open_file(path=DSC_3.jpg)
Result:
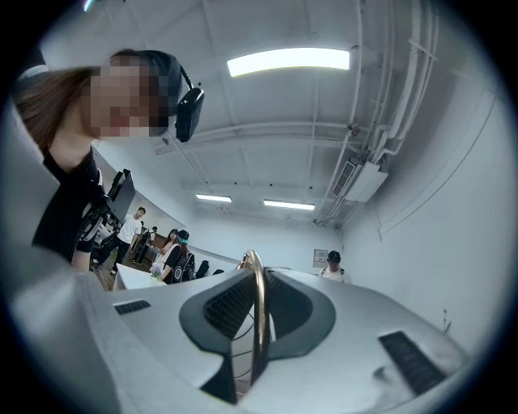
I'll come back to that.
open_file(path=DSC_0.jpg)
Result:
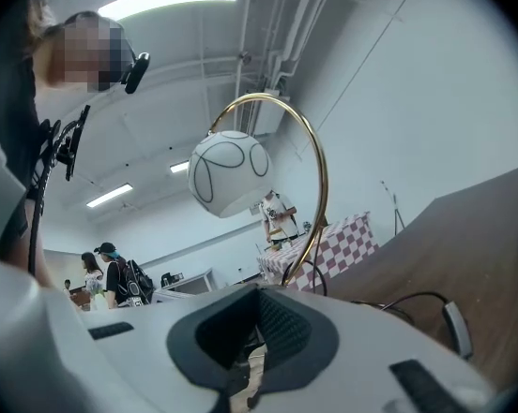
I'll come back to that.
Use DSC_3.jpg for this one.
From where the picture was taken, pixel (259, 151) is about 2.35 m away.
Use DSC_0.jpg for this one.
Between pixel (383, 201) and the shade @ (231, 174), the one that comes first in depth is the shade @ (231, 174).
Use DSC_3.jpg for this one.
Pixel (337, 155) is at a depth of 1.97 m.
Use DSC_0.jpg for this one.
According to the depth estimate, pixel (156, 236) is 3.14 m from the camera.
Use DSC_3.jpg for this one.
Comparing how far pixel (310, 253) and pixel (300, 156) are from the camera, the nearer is pixel (300, 156).
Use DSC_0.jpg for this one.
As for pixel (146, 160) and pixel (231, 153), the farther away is pixel (146, 160).
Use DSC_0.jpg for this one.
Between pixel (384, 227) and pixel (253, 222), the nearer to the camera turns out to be pixel (384, 227).
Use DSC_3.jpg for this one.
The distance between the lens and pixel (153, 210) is 4.35 m.
